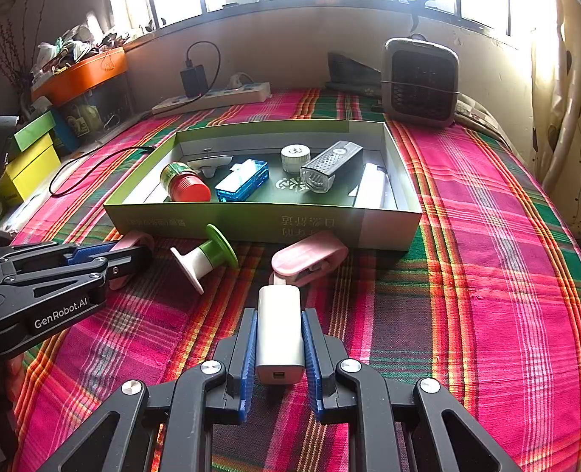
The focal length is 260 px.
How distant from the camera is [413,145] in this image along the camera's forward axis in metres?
0.281

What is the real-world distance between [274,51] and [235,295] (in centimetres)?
52.9

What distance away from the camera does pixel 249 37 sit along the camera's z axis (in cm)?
44.1

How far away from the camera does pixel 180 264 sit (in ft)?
0.467

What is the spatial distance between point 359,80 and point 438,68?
20.6 centimetres

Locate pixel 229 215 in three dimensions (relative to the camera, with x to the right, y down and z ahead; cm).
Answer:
(-3.9, -1.3, 16.6)

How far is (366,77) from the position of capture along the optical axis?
42.5cm

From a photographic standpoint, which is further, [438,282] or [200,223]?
[200,223]

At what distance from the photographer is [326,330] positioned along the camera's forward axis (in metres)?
0.135

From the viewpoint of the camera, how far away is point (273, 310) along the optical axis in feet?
0.360

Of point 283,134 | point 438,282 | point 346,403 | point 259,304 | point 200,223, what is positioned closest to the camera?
point 346,403

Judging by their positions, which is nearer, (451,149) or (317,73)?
(451,149)

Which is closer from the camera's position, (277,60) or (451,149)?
(451,149)

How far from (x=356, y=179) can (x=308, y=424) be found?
19.5cm

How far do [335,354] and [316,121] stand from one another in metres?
0.233

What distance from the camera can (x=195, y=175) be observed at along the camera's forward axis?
20.4 cm

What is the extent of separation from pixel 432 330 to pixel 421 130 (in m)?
0.303

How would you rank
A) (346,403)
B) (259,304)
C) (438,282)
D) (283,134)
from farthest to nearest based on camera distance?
(283,134) > (438,282) > (259,304) > (346,403)

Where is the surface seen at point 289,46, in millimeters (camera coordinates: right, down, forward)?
(4, -400, 445)

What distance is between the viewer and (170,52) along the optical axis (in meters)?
0.473

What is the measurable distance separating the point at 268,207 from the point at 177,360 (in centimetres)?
10.5

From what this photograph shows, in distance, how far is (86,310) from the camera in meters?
0.094

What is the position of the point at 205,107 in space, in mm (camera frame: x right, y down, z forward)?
(-167, -260, 460)
